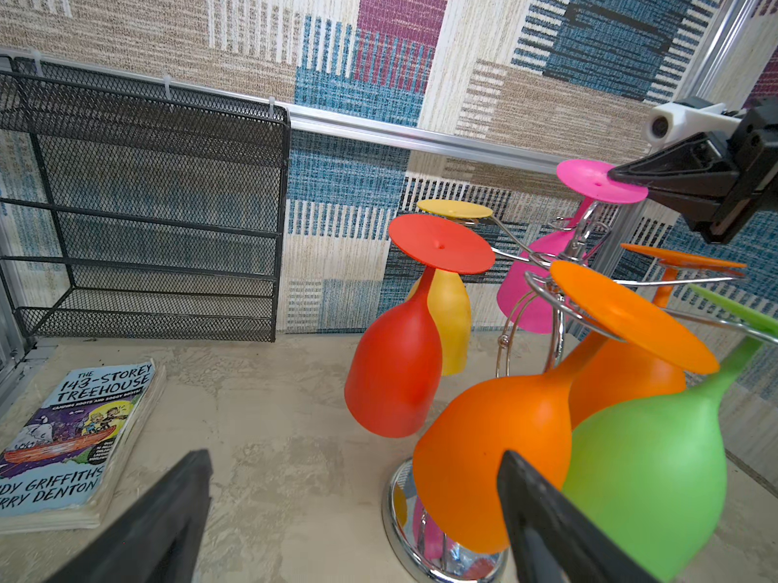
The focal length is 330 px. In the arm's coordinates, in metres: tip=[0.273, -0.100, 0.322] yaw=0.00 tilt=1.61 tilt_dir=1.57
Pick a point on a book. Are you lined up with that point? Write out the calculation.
Book: pixel (47, 484)
Spot straight below the gripper: below the image
Offset right in the image ≈ -0.265 m
Offset up in the image ≈ 0.153 m
Image right, in the arm's axes = (cos(yaw), sin(yaw)) = (cos(0.00), sin(0.00)) = (1.000, 0.000)
Image up, in the arm's axes = (-sin(yaw), cos(yaw)) = (0.000, 1.000)
Move = offset right × image right + offset up × image up = -0.265 × (1.000, 0.000) + 0.153 × (0.000, 1.000) = (-0.265, 0.153) m
Target = tip + move = (0.273, -0.100) + (-0.265, 0.153) = (0.008, 0.053) m
Length of the move = √((-0.265)² + 0.153²) = 0.306 m
Lined up (within 0.02 m)? 0.306 ≥ 0.02, so no
